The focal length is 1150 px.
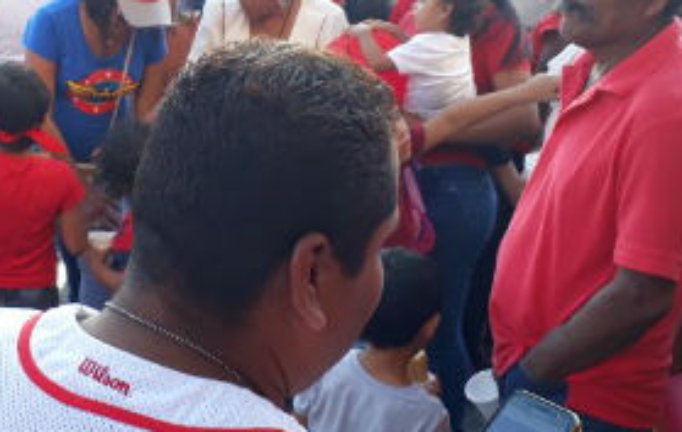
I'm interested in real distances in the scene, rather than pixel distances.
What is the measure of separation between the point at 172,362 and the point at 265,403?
0.10 metres

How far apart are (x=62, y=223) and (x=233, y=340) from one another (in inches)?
111

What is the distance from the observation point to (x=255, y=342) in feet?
3.92

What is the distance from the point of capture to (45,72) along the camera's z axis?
4144 millimetres

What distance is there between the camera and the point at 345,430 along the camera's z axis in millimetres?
2847

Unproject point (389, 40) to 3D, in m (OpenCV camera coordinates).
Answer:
(0.16, -0.60, 3.97)

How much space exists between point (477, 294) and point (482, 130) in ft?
3.50

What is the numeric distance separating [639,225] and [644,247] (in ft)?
0.15

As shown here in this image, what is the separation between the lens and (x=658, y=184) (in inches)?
96.4

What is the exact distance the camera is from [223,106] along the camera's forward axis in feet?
3.81

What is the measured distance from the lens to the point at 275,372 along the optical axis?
1218 millimetres

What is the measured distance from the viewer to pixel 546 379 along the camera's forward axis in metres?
2.61

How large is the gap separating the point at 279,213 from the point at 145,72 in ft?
11.1

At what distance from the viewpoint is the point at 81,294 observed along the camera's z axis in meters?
4.03

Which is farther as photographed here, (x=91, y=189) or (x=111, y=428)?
(x=91, y=189)

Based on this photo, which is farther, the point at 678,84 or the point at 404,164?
the point at 404,164

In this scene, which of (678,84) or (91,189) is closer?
(678,84)

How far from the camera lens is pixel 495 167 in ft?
13.4

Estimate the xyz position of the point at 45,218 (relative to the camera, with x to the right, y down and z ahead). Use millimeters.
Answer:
(-1008, 10, 3842)

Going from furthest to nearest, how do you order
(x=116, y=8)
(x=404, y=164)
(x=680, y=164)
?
1. (x=116, y=8)
2. (x=404, y=164)
3. (x=680, y=164)

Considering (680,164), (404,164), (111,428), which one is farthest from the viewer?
(404,164)

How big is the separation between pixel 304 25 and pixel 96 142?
91 centimetres

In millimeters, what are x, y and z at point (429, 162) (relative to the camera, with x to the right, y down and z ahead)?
(284, -178, 3872)
